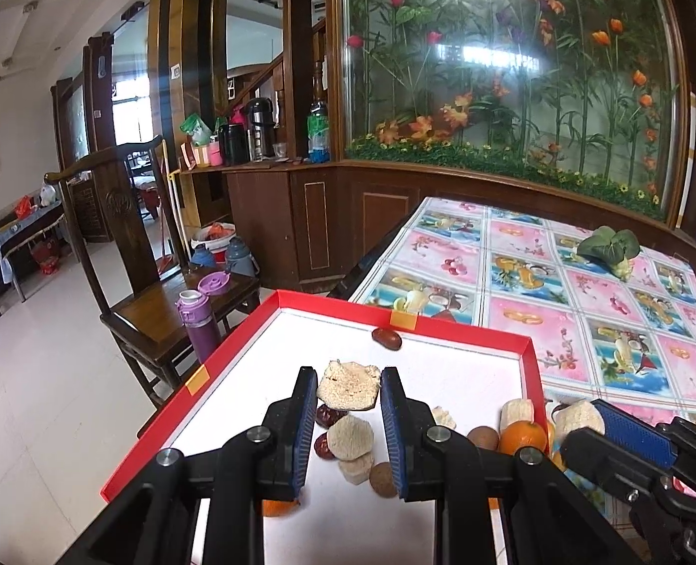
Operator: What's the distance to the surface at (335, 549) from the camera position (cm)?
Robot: That's 12.6 cm.
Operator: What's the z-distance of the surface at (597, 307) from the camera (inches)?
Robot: Looks like 13.5 in.
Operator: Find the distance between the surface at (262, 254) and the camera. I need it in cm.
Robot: 171.3 cm.
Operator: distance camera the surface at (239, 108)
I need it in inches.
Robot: Somewhere near 63.6 in.
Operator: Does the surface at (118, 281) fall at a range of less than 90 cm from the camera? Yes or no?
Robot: No
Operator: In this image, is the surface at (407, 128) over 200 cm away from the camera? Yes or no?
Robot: No
